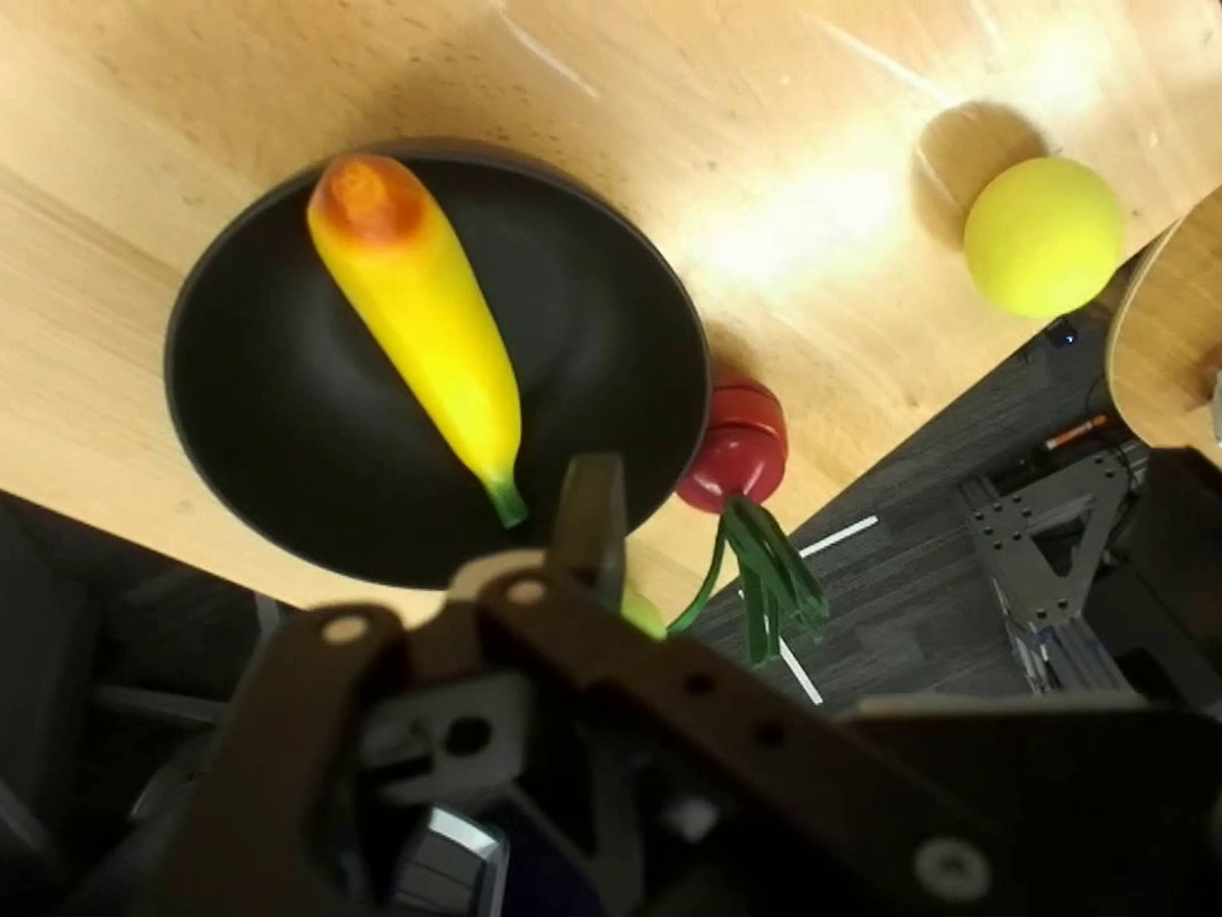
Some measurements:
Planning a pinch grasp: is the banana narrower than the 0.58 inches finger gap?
no

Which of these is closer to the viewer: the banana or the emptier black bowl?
the banana

